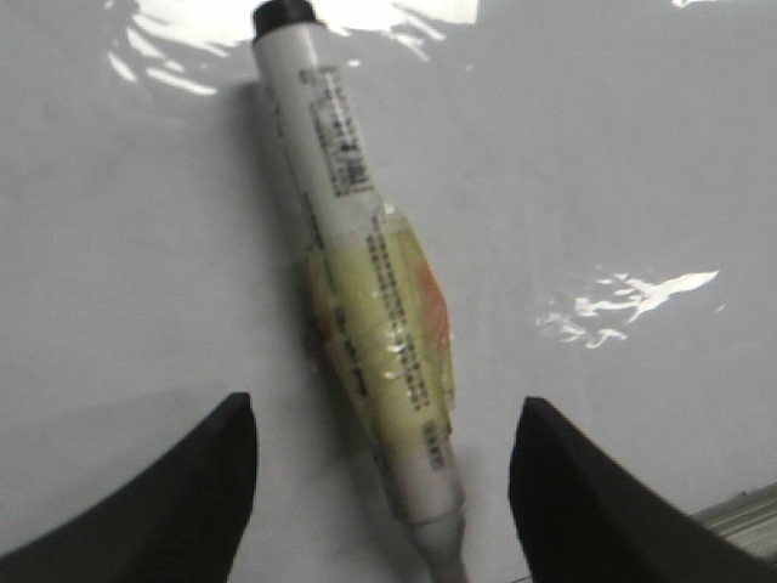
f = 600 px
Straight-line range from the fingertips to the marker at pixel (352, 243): 4 cm.
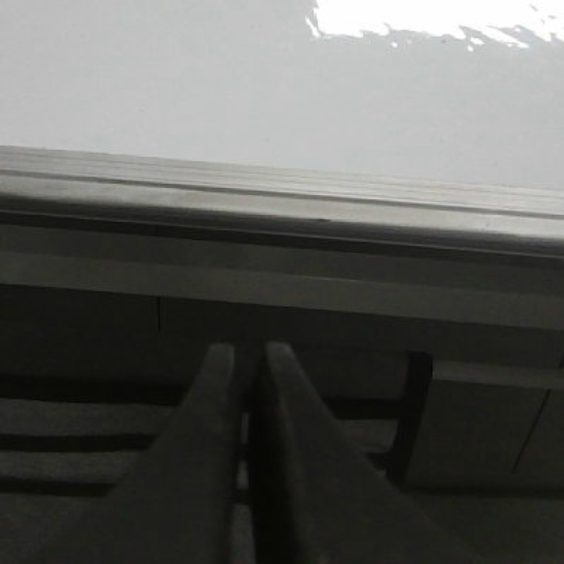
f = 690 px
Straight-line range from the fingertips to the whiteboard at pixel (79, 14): 17 cm.
